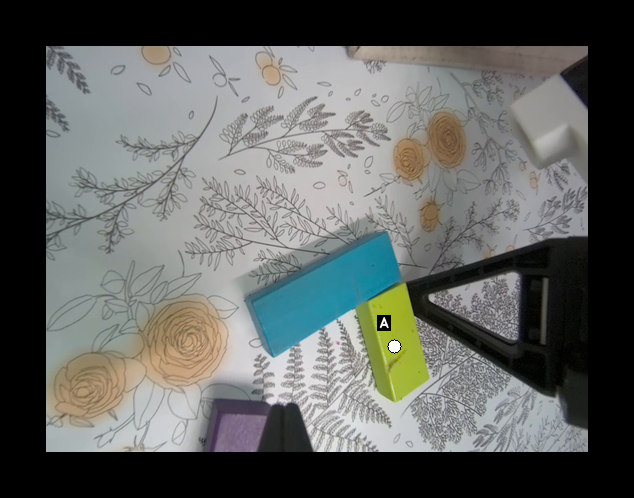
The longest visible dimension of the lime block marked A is 0.06 m.
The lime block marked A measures 0.03 m across.
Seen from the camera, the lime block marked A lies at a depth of 0.16 m.
